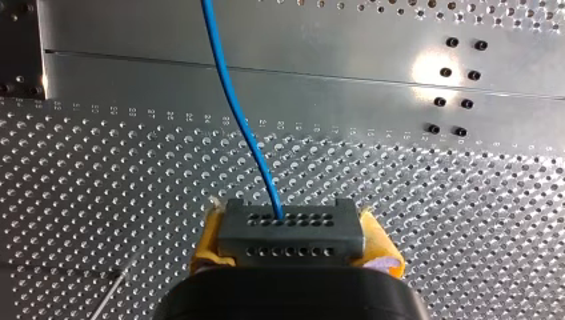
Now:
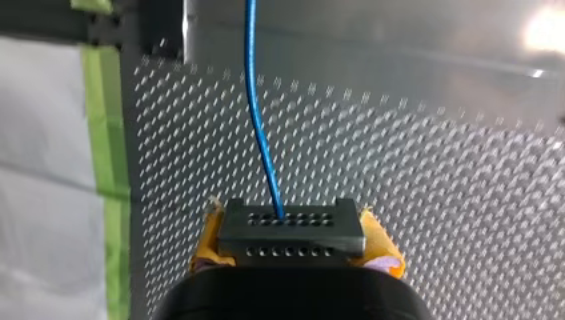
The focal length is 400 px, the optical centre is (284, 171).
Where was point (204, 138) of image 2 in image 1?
[78, 181]
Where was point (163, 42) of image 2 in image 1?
[18, 80]
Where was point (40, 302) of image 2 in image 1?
out of view
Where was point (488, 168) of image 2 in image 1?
[370, 181]
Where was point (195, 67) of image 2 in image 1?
[58, 104]
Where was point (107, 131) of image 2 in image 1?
out of view
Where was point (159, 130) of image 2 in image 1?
[24, 177]
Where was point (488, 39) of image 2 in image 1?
[348, 58]
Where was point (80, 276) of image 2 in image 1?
out of view
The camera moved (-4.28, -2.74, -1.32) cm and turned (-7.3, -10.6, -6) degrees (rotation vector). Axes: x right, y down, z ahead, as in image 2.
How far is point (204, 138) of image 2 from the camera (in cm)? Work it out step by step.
Same point in image 1: (78, 181)
Lens distortion: small
Corrected for the turn = (78, 181) rotated by (7.3, 10.6, 6) degrees = (166, 114)
Parallax in x = 166 - 204 = -38 px
Pixels from centre = 166 - 284 = -118 px
Depth = (focal length × move right - pixels from centre × move ahead) / parallax = (400 × (-4.28) - (-118) × (-1.32)) / (-38) = (-1712 - 155.76) / (-38) = -1867.76 / (-38) = 49.2 cm
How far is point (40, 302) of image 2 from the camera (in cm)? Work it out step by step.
Same point in image 1: out of view, so can't triangulate
Depth ≈ 73.1 cm
